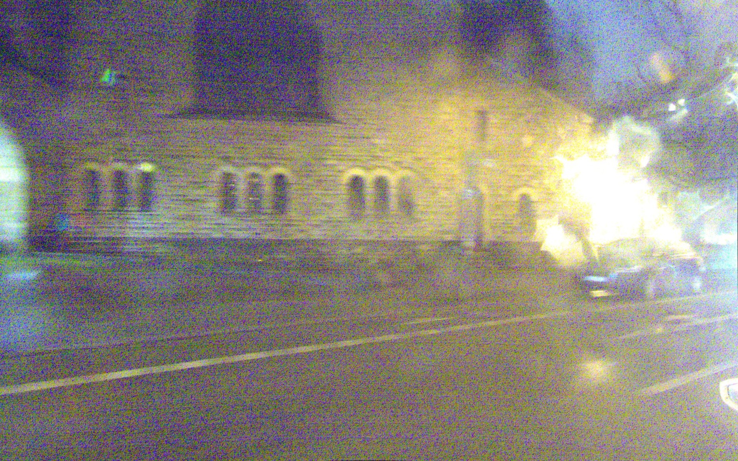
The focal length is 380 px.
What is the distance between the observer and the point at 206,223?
50.8 ft

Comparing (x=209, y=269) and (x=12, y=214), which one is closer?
(x=209, y=269)

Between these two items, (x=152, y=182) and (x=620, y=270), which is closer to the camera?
(x=620, y=270)

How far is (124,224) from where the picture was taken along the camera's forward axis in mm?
15190

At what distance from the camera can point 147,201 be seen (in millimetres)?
15590

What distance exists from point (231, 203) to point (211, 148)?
2295 millimetres

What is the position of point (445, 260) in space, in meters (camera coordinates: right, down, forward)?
(3.09, 1.10, 15.83)

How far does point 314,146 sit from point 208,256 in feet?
20.1

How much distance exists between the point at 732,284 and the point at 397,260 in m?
11.0

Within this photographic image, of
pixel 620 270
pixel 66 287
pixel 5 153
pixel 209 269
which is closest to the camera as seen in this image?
pixel 66 287

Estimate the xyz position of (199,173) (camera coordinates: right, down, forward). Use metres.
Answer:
(-7.04, -2.34, 15.47)

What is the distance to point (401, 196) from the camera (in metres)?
16.5

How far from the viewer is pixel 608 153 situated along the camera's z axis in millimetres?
50484

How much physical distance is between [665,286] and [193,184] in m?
17.1

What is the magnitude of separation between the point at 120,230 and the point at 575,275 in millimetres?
16453

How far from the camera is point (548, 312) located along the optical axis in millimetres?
7641

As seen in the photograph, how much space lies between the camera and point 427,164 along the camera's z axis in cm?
1616

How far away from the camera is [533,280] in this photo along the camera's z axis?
12.2 meters

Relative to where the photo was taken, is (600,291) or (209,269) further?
(209,269)

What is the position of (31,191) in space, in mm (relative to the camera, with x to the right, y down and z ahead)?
(-12242, -1461, 13598)

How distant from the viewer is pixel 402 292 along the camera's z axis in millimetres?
9639

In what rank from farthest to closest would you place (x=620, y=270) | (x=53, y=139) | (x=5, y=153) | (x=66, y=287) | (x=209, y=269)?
(x=53, y=139)
(x=5, y=153)
(x=209, y=269)
(x=620, y=270)
(x=66, y=287)

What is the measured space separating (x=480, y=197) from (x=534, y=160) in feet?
9.91
